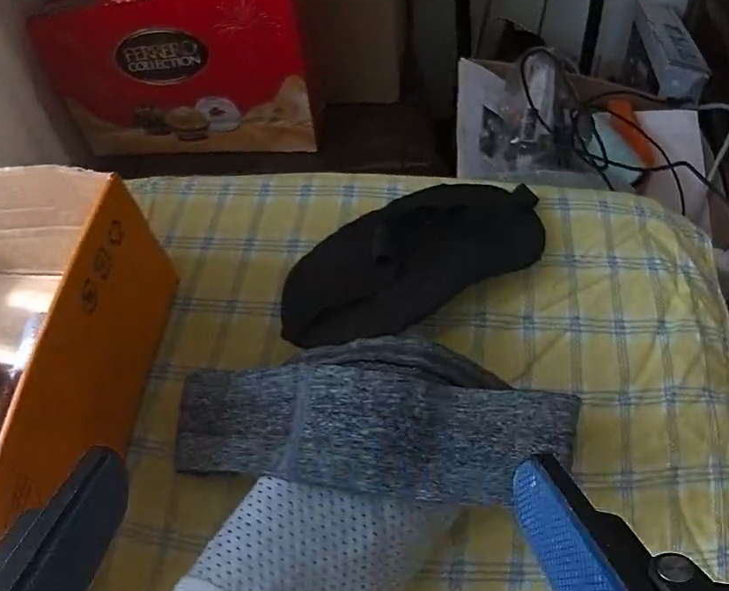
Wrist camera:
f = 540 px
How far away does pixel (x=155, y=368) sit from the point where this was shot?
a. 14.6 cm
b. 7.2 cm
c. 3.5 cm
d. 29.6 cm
d
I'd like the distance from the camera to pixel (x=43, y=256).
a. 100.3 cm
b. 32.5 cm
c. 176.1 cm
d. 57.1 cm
b
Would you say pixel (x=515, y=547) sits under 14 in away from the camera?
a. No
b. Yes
b
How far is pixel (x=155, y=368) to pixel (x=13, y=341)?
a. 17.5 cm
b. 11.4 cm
b
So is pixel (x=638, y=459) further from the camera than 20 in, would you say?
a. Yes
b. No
b
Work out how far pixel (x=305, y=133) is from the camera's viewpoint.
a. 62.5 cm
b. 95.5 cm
a
